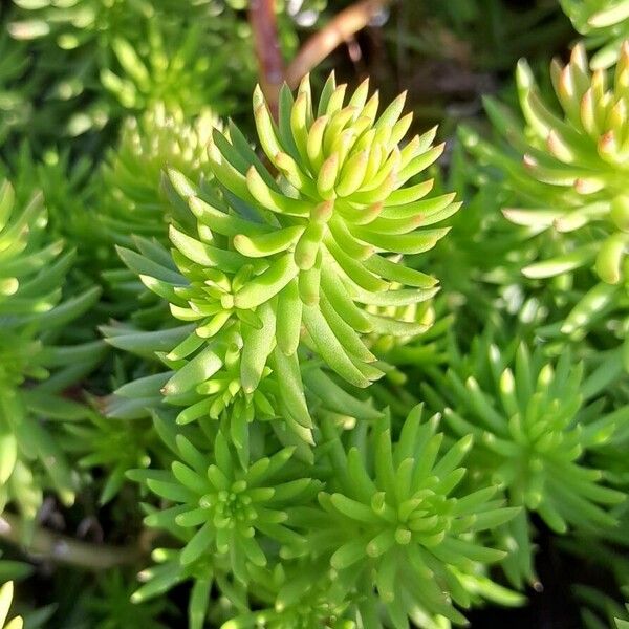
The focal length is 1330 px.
### how wide the green succulent rosette near (301, 243) is in cm?
Roughly 4.0 cm

